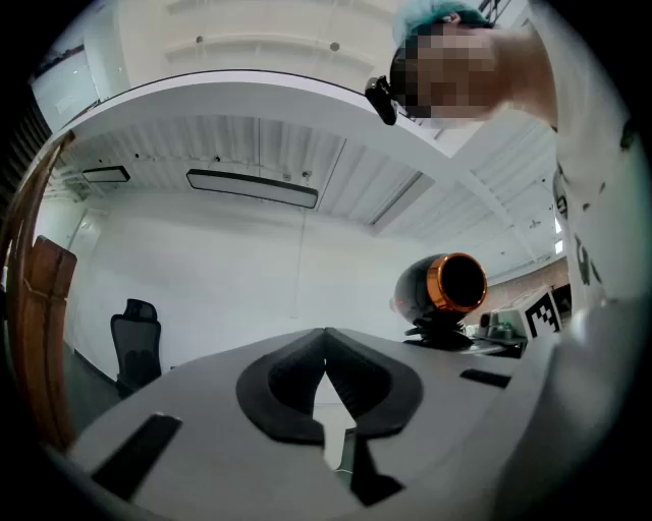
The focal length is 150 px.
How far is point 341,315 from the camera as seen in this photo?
1.517m

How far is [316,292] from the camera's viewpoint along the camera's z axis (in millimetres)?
1539

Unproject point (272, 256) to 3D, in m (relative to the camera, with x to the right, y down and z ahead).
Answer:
(-0.550, -0.012, 1.547)

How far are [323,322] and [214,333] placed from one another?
40.55 inches

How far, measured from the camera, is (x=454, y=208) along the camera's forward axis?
1.581 m

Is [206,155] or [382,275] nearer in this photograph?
[206,155]

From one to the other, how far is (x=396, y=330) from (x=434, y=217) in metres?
1.557

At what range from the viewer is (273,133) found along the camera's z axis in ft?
3.287

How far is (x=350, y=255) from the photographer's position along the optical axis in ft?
5.975

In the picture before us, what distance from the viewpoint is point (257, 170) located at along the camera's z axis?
130.8 cm

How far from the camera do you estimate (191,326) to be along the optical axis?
1077mm

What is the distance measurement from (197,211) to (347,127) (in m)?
1.822

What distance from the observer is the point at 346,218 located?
200.5 centimetres

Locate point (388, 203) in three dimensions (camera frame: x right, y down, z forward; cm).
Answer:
(74.2, -65.0, 167.7)

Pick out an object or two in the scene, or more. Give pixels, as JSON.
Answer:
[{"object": "dryer", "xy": [447, 287]}]

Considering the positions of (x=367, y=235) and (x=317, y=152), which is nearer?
(x=317, y=152)

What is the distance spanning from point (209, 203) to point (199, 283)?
99.1 cm
